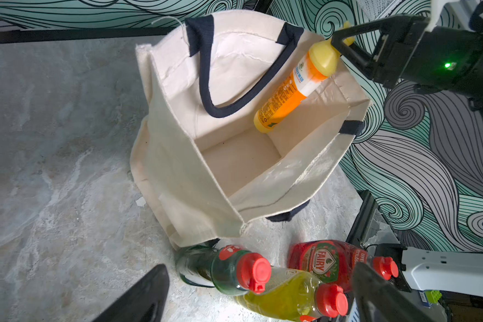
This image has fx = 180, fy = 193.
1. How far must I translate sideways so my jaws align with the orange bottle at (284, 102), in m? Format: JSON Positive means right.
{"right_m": 0.048}
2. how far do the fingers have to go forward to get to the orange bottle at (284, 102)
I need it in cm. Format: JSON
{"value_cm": 30.2}
